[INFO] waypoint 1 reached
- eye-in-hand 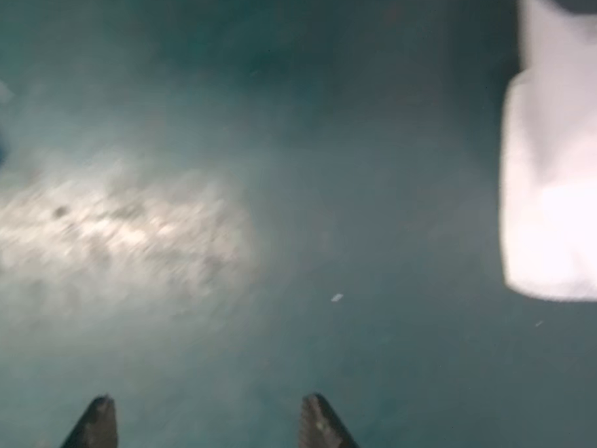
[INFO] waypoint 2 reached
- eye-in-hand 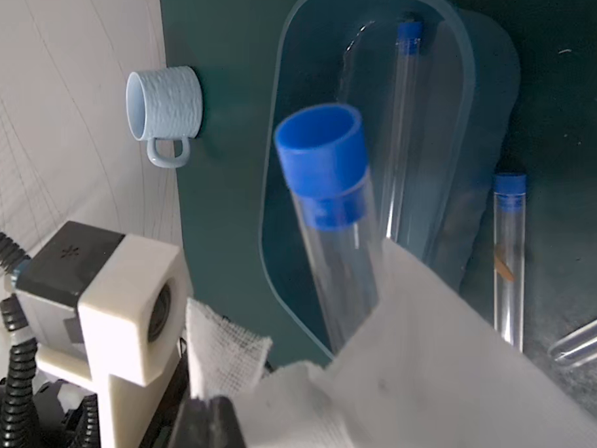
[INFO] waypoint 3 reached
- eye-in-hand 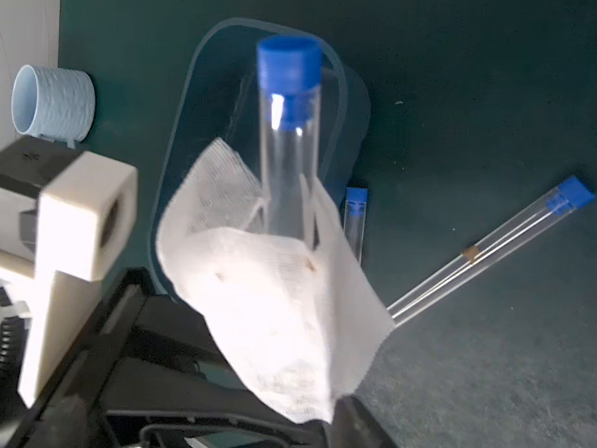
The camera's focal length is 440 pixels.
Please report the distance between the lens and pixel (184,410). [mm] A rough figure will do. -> about 155 mm
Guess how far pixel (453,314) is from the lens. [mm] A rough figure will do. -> about 337 mm
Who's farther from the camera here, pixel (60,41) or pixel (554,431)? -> pixel (60,41)
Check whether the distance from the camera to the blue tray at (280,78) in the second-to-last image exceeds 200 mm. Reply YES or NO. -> YES
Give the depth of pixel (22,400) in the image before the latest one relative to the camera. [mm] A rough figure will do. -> about 157 mm
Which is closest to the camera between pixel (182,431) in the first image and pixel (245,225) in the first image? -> pixel (245,225) in the first image
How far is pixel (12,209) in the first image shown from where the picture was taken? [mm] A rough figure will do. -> about 132 mm
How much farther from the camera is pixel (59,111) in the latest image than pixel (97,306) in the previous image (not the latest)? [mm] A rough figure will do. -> 409 mm
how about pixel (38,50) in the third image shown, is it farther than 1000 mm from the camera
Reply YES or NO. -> NO
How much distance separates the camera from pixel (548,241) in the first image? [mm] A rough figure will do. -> about 172 mm
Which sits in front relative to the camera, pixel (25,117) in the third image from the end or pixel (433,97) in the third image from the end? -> pixel (25,117) in the third image from the end
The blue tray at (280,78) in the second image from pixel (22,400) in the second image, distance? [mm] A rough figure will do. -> about 272 mm
